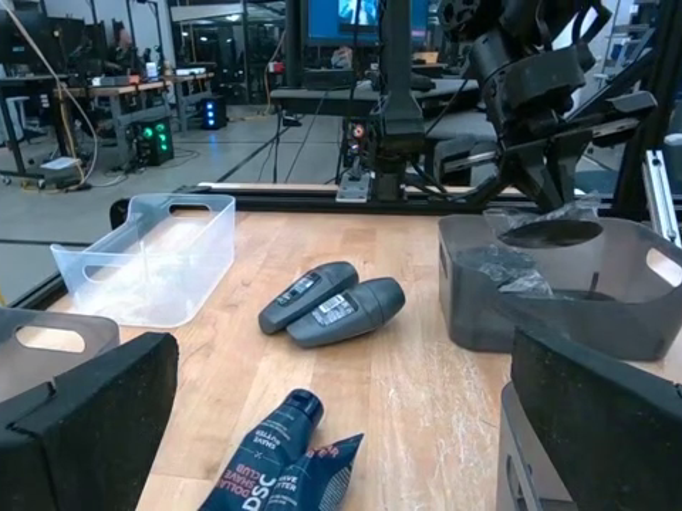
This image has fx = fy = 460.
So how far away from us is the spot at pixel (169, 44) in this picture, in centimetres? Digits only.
416.5

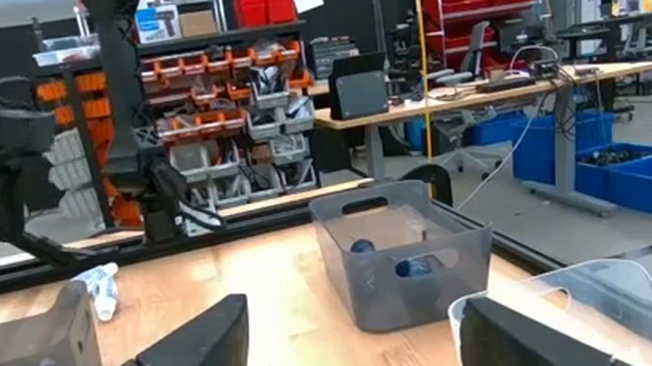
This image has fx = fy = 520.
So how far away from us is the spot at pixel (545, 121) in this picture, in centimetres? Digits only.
320.1

